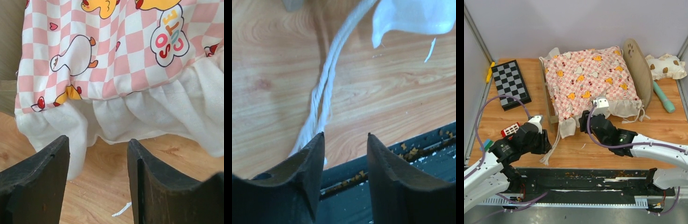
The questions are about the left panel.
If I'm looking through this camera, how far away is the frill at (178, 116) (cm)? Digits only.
18.9
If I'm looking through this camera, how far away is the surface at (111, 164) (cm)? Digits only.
30.8
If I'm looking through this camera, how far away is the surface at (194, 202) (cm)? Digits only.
4.2
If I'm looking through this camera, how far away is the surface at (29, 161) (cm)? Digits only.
10.0
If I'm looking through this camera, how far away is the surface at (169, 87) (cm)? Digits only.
18.4
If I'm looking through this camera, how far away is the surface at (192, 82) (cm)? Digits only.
18.4
